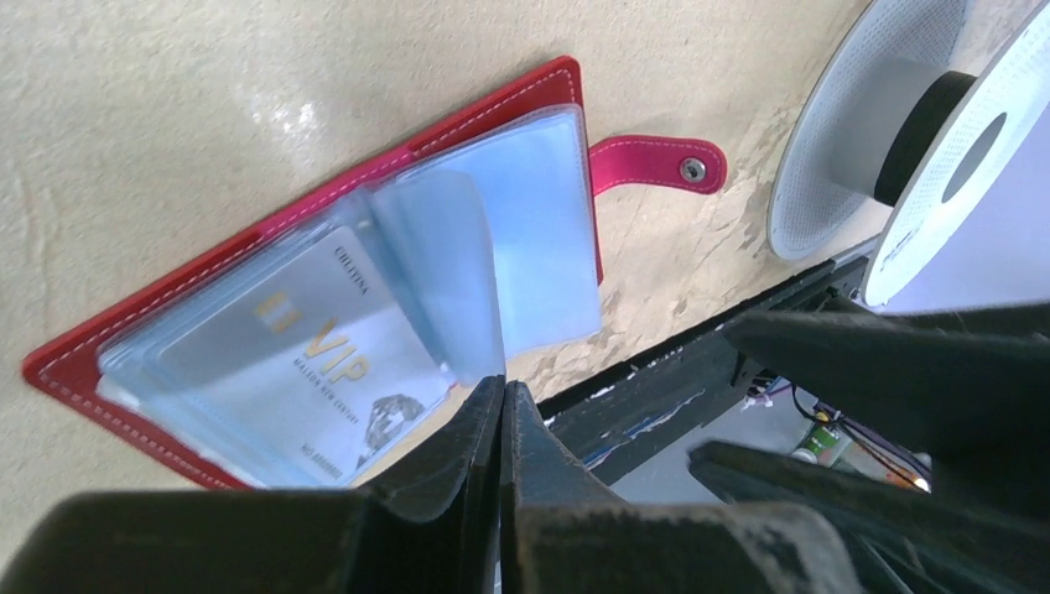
Q1. will need to grip the pale VIP card, how wide is it
Give it in cm. Just the number.
A1. 5.7

Q2. Is the pale VIP card nearer the camera than the card holder at (632, 160), or is it the reverse?
A2. pale VIP card

